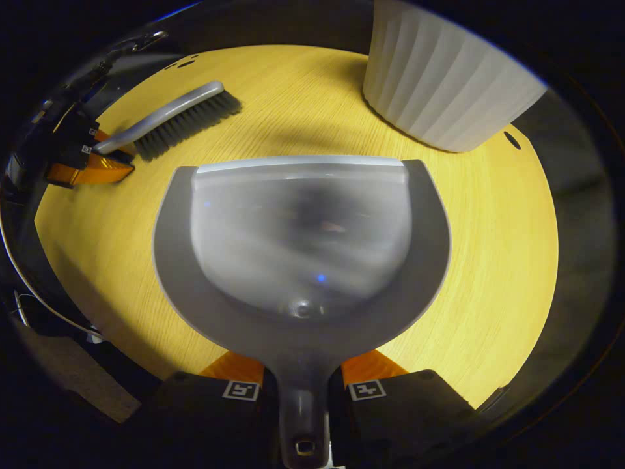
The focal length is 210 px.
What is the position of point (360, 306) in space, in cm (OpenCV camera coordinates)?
(3.1, 5.1, 12.3)

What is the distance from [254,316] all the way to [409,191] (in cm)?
14.7

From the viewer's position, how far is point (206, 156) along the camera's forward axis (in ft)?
0.63

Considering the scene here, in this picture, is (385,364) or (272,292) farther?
(272,292)

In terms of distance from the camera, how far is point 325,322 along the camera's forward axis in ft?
0.39

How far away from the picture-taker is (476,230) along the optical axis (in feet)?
0.60

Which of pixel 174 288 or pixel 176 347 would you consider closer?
pixel 174 288

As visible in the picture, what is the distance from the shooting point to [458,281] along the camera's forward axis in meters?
0.17

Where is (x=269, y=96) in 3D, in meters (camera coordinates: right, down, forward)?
(-0.054, -0.214, 0.222)

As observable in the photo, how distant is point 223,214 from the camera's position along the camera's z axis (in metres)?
0.13

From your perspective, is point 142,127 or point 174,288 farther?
point 142,127

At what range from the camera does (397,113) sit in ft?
0.61

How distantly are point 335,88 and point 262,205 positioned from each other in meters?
0.25

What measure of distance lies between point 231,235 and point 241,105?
21.4 cm

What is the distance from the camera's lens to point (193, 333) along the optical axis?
0.14 meters

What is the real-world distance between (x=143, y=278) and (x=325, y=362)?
187 millimetres

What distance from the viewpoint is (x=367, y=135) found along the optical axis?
0.684 feet

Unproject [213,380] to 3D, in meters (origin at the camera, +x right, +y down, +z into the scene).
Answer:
(-0.039, 0.067, 0.057)

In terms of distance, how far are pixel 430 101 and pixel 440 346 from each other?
10.71 inches

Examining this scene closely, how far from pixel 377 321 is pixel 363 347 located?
0.069 feet

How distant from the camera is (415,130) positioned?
194 millimetres
